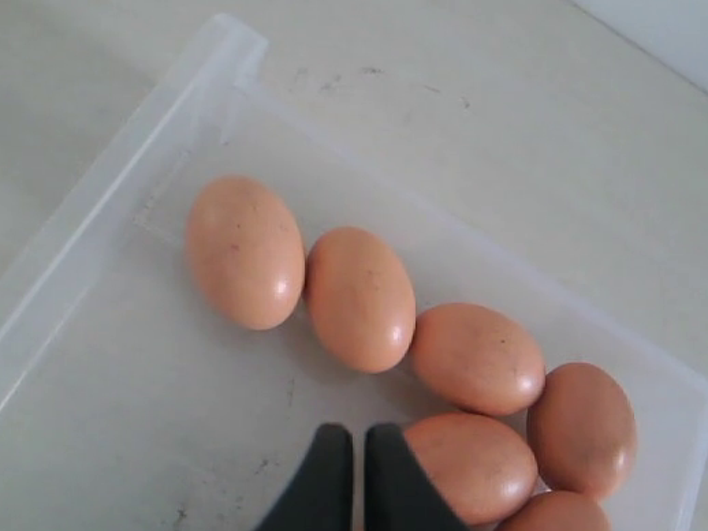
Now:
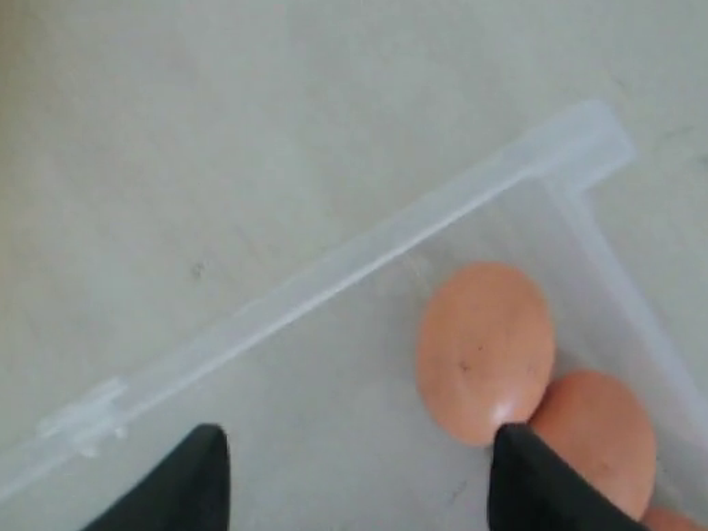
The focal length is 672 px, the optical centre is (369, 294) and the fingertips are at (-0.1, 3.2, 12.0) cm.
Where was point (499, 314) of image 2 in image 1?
[240, 199]
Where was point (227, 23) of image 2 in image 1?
out of view
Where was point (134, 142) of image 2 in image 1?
out of view
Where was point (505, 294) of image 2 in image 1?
[236, 186]
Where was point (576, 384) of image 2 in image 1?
[323, 240]
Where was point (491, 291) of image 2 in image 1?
[226, 189]
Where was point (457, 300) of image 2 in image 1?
[204, 207]
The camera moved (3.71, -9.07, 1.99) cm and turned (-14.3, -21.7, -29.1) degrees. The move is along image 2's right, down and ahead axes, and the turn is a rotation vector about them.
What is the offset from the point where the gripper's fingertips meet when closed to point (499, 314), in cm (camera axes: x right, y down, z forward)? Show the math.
Same point in image 1: (240, 199)
Lens distortion: small
Without the rotation = (240, 199) rotated by (14.3, 21.7, 29.1) degrees = (602, 31)
Disparity in y = 31 - 314 = -283 px
Pixels from centre = 31 - 294 = -263 px
Depth = (focal length × move down - pixels from centre × move ahead) / disparity = (672 × (-9.07) - (-263) × 1.99) / (-283) = (-6095.04 - (-523.37)) / (-283) = -5571.67 / (-283) = 19.7 cm
Right of the camera = (x - centre x) × depth / focal length = (499 - 369) × 19.7 / 672 = 3.8 cm
Down from the camera = (y - centre y) × depth / focal length = (314 - 294) × 19.7 / 672 = 0.6 cm
Offset = (right, down, depth) - fingertips = (3.8, 0.6, 19.7) - (-0.1, 3.2, 12.0) = (3.9, -2.6, 7.7) cm
Between the fingers? no
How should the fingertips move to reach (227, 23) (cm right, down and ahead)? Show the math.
Same point in image 1: out of view, so can't triangulate
Estimated depth ≈ 24.2 cm
Right of the camera = (x - centre x) × depth / focal length = (227 - 369) × 24.2 / 672 = -5.1 cm
Down from the camera = (y - centre y) × depth / focal length = (23 - 294) × 24.2 / 672 = -9.8 cm
Offset = (right, down, depth) - fingertips = (-5.1, -9.8, 24.2) - (-0.1, 3.2, 12.0) = (-5.0, -13.0, 12.2) cm
Between the fingers? no
